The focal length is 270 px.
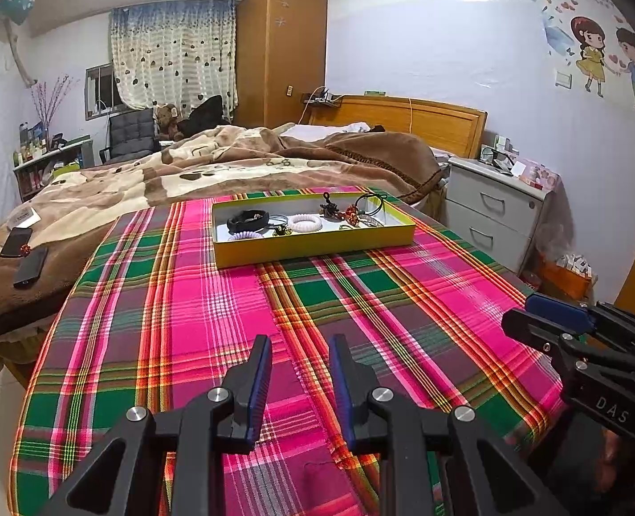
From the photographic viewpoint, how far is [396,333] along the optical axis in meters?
0.235

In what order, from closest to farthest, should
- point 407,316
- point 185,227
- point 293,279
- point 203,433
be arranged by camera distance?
point 203,433 → point 407,316 → point 293,279 → point 185,227

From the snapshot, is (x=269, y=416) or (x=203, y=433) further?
(x=269, y=416)

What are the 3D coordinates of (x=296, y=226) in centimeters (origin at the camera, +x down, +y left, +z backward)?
(-4.6, 3.0, -39.9)

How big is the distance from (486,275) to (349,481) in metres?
0.326

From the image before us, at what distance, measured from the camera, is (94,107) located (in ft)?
5.385

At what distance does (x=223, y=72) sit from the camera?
2.153 m

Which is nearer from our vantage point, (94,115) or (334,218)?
(334,218)

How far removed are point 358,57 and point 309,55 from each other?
0.459 meters

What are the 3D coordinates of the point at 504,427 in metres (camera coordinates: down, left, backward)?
(0.126, -0.146, -0.143)

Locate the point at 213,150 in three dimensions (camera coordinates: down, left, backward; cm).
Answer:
(-57.9, 54.3, -130.0)

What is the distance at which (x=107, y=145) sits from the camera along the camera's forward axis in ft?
6.051

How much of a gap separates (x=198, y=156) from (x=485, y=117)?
4.802ft

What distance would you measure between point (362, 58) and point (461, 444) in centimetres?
222.2

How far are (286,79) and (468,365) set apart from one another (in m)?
2.298

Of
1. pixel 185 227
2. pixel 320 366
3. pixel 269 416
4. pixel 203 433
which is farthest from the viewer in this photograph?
pixel 185 227

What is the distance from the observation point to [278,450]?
13.6 centimetres

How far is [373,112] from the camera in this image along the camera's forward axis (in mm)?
1623

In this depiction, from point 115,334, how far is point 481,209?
1.078m

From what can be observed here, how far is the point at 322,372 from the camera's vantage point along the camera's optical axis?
19.4 cm

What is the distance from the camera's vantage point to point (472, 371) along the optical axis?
19.4 centimetres

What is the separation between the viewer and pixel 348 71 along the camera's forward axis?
1.773 m

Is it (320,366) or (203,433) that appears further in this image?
(320,366)
